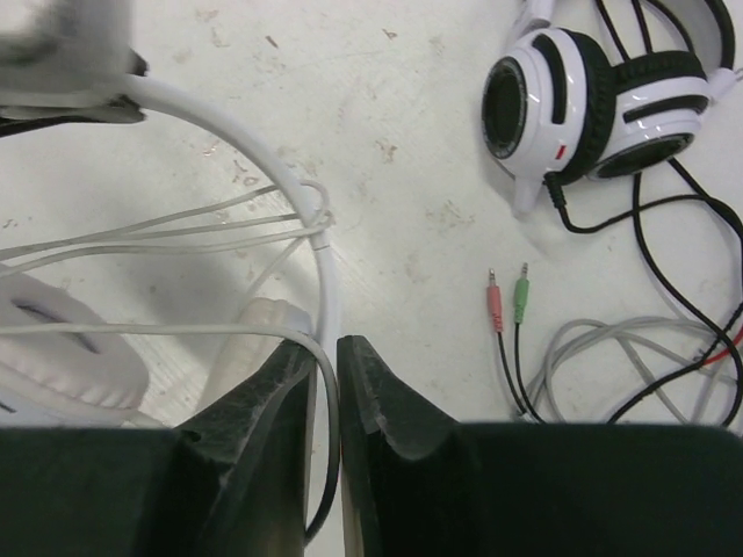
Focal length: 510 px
- If the ear cup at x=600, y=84 were pushed to the left in the image, would it end up nearer the photo's centre?
- yes
- If the camera pans left, does the ear cup leave the frame earlier or later than whatever is at the centre right now?
- earlier
